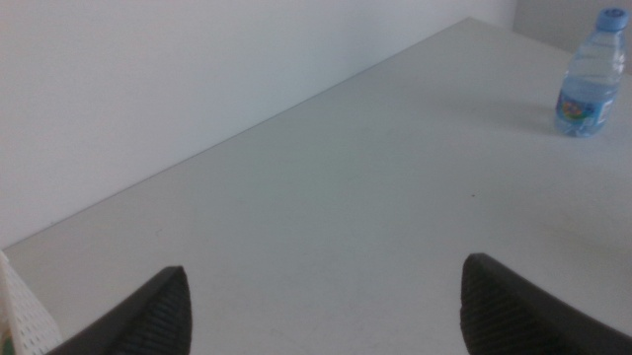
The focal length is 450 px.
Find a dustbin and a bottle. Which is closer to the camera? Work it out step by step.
Dustbin: pixel (20, 316), depth: about 36.8 cm
Bottle: pixel (590, 73), depth: about 55.2 cm
Depths: 36.8 < 55.2
Closer to the camera: dustbin
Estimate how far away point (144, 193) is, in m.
0.674
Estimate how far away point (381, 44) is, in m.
0.833
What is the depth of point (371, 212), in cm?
57.5
